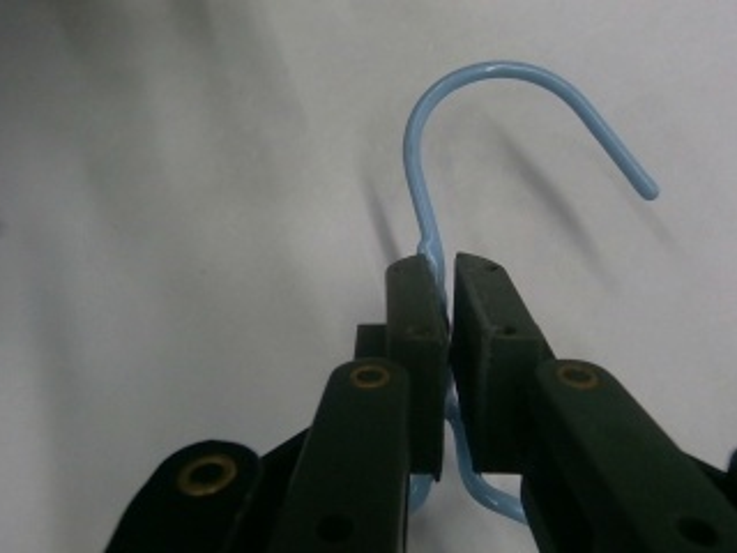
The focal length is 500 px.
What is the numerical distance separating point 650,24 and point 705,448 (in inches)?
5.34

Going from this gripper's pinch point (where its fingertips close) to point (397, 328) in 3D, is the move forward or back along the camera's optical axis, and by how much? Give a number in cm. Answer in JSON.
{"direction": "back", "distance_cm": 3.4}

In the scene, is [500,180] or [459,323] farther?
[500,180]

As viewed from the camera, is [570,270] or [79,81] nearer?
[570,270]

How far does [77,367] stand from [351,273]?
74 mm

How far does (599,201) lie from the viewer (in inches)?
5.49

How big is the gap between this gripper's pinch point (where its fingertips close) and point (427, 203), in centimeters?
2.5

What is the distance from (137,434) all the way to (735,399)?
147mm

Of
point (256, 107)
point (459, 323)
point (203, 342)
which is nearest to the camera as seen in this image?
point (459, 323)

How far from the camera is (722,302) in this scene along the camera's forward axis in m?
0.127

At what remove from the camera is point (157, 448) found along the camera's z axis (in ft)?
0.401

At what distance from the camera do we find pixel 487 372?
7.4 cm

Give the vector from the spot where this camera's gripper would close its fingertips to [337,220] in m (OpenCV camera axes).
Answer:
(-0.023, -0.024, 0.030)

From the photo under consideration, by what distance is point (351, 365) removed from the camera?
74 millimetres

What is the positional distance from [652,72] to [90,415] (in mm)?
190

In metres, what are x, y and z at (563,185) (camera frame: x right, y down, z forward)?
(0.056, -0.026, 0.142)

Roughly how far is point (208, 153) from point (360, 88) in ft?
0.167

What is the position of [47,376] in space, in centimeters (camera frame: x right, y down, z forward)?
(-8.1, 2.5, 13.0)

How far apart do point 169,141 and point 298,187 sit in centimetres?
4.3

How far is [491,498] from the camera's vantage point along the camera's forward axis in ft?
0.349

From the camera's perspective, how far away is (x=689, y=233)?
135 millimetres

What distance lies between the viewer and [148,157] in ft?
0.500

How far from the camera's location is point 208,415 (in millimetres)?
124

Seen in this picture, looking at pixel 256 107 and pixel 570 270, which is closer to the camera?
pixel 570 270

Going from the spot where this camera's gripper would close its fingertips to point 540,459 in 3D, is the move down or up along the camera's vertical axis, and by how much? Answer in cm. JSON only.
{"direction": "down", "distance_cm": 1.7}

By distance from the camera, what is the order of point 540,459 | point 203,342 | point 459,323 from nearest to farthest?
1. point 540,459
2. point 459,323
3. point 203,342

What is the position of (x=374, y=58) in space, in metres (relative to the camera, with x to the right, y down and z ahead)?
(0.002, -0.071, 0.162)
